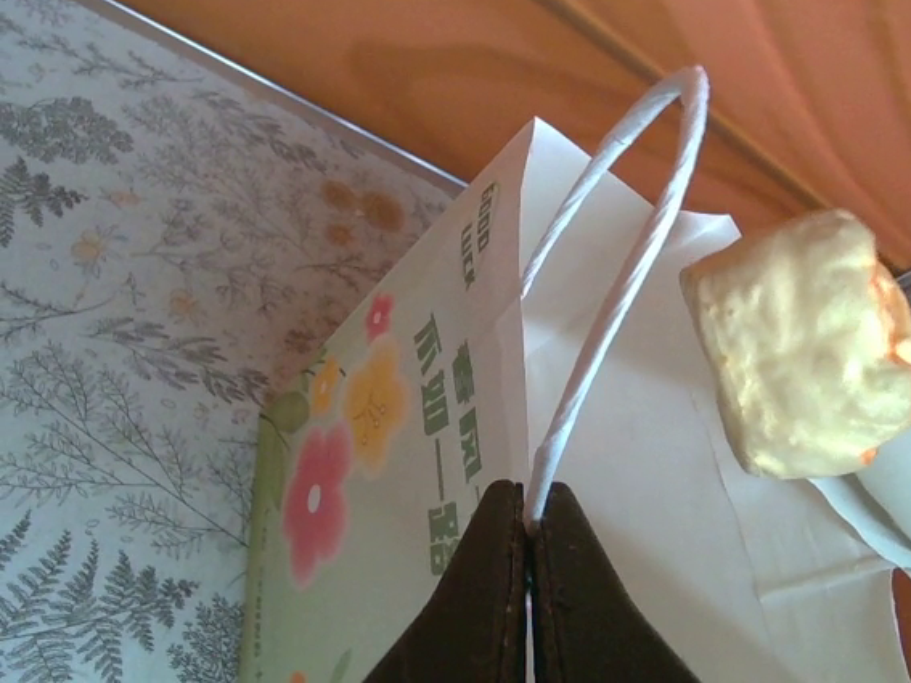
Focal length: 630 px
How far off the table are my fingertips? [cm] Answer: 28.5
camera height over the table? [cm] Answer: 35.9
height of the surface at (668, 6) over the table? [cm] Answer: 23.3
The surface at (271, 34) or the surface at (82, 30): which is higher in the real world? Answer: surface at (271, 34)
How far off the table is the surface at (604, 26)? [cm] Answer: 18.9
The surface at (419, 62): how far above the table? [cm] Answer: 7.0
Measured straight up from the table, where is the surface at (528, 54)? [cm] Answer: 13.1
